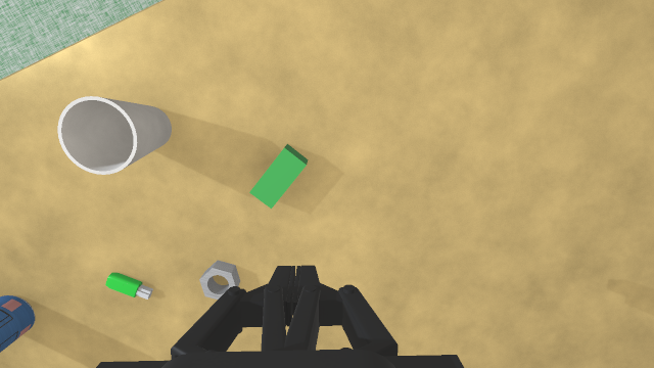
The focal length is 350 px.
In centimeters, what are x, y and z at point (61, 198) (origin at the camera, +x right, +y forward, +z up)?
(-30.5, 40.3, -1.7)

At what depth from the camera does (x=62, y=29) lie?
47.20 inches

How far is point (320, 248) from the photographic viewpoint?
421 mm

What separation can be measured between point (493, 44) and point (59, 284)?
57.2cm

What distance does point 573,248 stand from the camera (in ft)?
1.392

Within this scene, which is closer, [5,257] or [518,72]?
[518,72]

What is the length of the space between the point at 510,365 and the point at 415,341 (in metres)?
0.133

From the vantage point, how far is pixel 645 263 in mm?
430

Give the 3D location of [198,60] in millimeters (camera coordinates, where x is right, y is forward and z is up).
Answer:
(-135, 369, 129)

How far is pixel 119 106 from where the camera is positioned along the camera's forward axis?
28.9 centimetres

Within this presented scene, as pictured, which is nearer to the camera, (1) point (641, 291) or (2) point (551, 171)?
(2) point (551, 171)

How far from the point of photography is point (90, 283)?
430 mm

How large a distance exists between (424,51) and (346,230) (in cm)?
21.5

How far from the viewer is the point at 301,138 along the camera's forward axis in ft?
1.277

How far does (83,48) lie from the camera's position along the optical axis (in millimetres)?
365

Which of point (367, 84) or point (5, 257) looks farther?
point (5, 257)

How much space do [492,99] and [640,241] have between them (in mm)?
259
